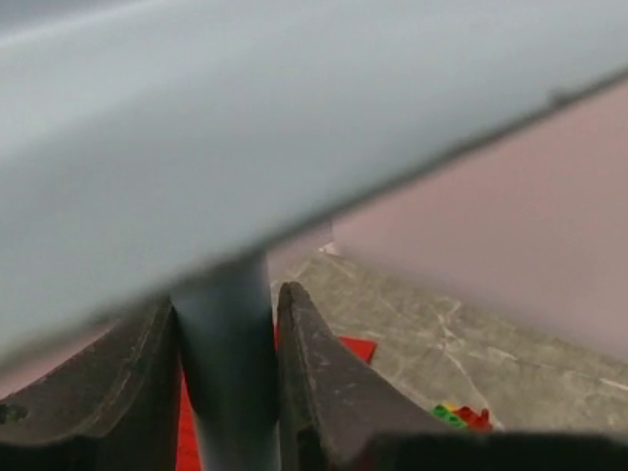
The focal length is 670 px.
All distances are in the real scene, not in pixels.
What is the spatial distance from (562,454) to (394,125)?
0.240 ft

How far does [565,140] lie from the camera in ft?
2.228

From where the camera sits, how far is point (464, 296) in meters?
0.825

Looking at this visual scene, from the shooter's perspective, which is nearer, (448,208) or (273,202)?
(273,202)

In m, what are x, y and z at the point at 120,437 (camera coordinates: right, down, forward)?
(-0.022, 0.022, 0.073)

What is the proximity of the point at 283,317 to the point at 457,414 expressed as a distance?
0.543 meters

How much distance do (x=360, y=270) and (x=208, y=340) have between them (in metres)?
0.754

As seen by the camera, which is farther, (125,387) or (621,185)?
(621,185)

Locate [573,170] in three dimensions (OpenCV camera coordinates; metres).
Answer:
(0.259, -0.066, 0.686)

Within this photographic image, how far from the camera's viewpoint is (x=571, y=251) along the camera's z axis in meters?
0.724

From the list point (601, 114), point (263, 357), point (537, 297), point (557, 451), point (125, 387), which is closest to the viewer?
point (557, 451)

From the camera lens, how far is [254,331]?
123 millimetres

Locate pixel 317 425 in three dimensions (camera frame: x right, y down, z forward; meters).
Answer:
(0.000, 0.021, 0.074)

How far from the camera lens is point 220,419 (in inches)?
5.17

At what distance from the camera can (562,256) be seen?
2.405 feet

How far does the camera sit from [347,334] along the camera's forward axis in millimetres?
754

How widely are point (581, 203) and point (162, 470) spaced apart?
0.664m

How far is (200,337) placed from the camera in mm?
121

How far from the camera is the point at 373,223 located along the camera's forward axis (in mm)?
889

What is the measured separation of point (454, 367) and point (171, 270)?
647 mm

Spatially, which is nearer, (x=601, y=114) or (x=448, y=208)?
(x=601, y=114)

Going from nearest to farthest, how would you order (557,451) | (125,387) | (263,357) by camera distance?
(557,451), (125,387), (263,357)

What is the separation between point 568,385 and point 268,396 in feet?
1.989
